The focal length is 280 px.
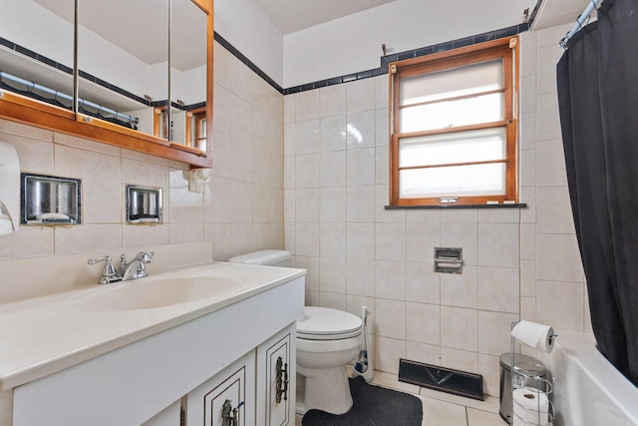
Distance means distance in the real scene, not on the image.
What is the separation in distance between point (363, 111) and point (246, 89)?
79 cm

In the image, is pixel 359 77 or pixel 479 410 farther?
pixel 359 77

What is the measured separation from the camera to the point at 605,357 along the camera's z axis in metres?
1.23

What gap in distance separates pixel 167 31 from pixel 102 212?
806 millimetres

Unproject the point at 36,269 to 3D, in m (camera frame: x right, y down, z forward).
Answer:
(-0.84, 0.17, 0.85)

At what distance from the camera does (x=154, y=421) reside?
0.65 metres

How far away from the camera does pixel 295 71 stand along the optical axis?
2201 mm

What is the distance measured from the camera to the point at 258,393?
101cm

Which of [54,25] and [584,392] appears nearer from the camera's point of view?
[54,25]

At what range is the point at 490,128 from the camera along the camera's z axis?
5.69 ft

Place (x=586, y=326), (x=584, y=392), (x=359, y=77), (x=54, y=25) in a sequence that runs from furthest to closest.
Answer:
(x=359, y=77) → (x=586, y=326) → (x=584, y=392) → (x=54, y=25)

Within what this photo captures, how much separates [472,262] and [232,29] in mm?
1993

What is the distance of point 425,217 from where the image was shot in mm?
1807

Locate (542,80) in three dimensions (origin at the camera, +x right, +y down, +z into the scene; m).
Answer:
(1.24, -0.73, 1.56)

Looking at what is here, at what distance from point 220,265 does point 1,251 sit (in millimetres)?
700

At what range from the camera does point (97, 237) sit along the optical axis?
39.9 inches

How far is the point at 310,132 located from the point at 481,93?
45.2 inches

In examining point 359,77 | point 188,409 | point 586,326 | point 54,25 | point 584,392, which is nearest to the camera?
point 188,409

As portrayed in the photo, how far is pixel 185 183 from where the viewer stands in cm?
137

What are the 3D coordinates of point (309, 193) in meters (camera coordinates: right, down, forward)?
(-0.07, -0.15, 2.13)

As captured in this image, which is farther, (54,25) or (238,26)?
(238,26)

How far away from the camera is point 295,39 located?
219 cm

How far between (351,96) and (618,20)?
1.31 metres
